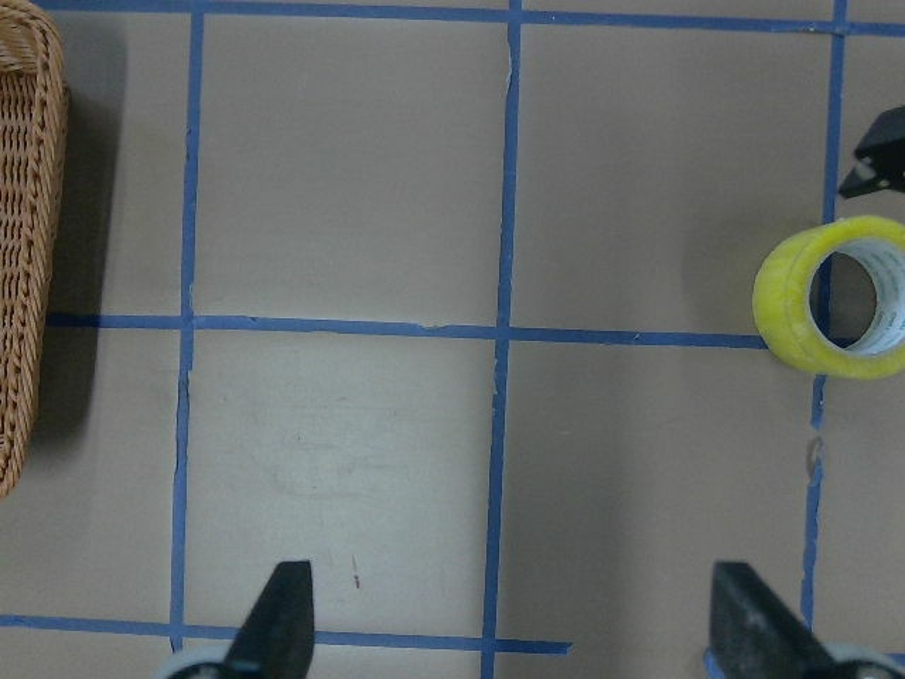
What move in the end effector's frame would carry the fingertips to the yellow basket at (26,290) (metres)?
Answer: 0.304 m left / 0.060 m up / 0.286 m forward
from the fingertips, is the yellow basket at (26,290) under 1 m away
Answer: Yes
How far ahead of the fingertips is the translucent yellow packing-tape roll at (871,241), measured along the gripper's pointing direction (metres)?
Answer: ~0.306 m
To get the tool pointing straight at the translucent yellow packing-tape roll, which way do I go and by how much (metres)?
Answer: 0.272 m right / 0.093 m up
